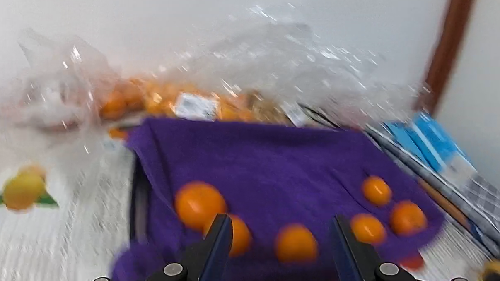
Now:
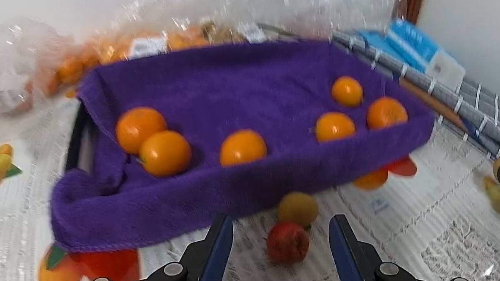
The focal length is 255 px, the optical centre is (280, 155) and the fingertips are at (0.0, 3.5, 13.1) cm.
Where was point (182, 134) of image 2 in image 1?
[239, 216]
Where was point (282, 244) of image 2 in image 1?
out of view
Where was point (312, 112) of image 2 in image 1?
[345, 209]
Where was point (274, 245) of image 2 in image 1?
out of view
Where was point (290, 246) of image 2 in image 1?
out of view
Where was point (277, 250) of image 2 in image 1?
out of view
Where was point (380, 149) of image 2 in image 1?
[401, 251]
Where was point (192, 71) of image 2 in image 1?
[241, 146]
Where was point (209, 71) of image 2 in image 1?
[256, 148]
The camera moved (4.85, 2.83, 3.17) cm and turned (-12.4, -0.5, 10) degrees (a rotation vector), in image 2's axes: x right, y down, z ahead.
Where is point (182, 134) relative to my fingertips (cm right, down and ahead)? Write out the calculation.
Match in image 1: (239, 216)
Lens distortion: small
With the camera's turn undone = (239, 216) rotated by (12.4, 0.5, -10) degrees = (249, 166)
Parallax in x = 249 - 182 = 67 px
Pixels from centre = 249 - 280 = -31 px
Depth = (focal length × move right - pixels from centre × move ahead) / parallax = (255 × 4.85 - (-31) × 3.17) / 67 = (1236.75 - (-98.27)) / 67 = 1335.02 / 67 = 19.9 cm
Right of the camera ≈ -8.1 cm
Down from the camera ≈ -1.8 cm
From the fingertips = (right, down, depth) - fingertips = (-8.1, -1.8, 19.9) - (0.0, 3.5, 13.1) = (-8.1, -5.3, 6.8) cm
Between the fingers? no
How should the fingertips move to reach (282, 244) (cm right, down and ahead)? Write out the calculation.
Match in image 1: out of view, so can't triangulate
Depth ≈ 13.1 cm
Right of the camera = (x - centre x) × depth / focal length = (282 - 280) × 13.1 / 255 = 0.1 cm
Down from the camera = (y - centre y) × depth / focal length = (244 - 155) × 13.1 / 255 = 4.6 cm
From the fingertips = (right, down, depth) - fingertips = (0.1, 4.6, 13.1) - (0.0, 3.5, 13.1) = (0.1, 1.1, 0.0) cm
Between the fingers? maybe
